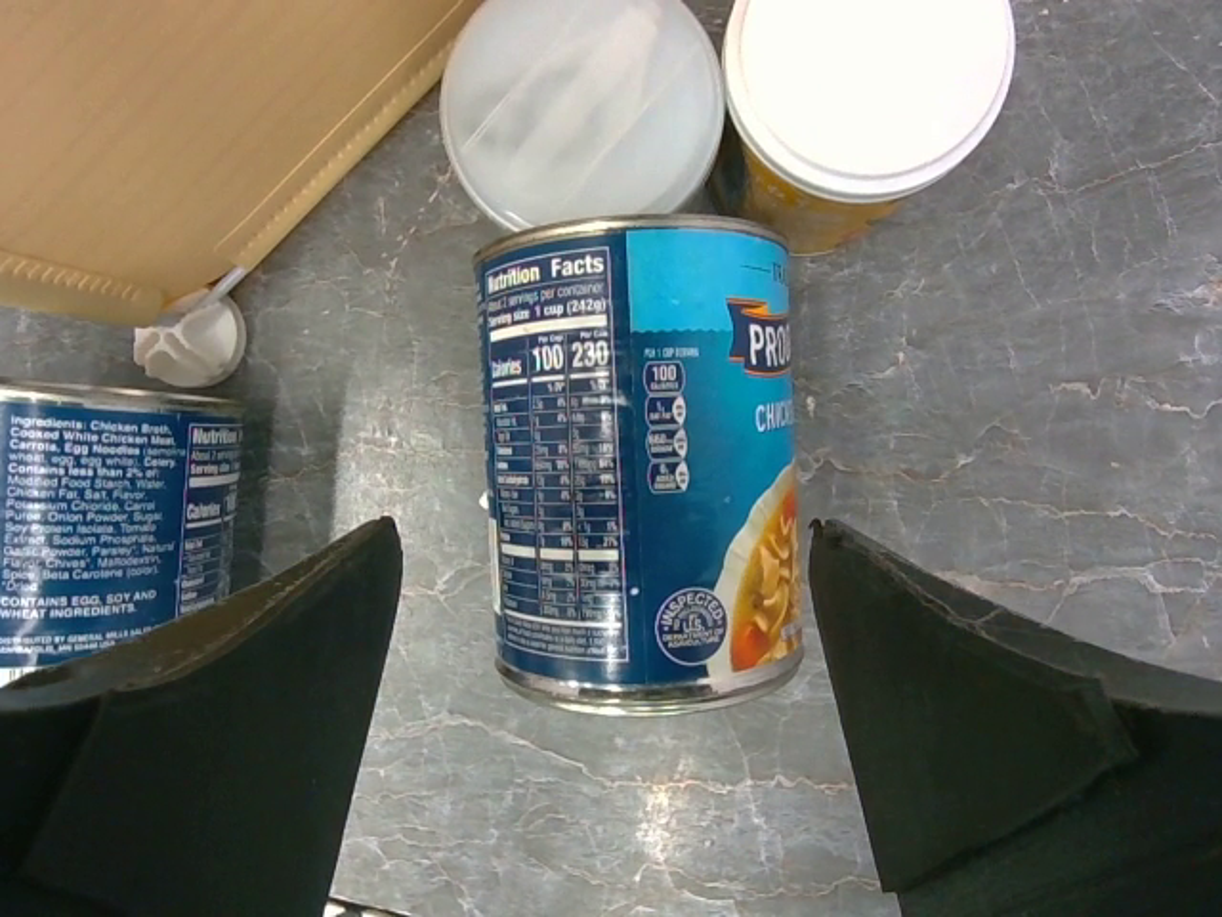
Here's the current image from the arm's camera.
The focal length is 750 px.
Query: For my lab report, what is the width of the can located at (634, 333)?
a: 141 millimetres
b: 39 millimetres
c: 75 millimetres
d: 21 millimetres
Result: c: 75 millimetres
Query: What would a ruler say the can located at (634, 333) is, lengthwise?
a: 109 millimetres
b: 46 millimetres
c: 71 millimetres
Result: a: 109 millimetres
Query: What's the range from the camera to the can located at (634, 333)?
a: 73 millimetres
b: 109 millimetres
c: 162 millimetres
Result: c: 162 millimetres
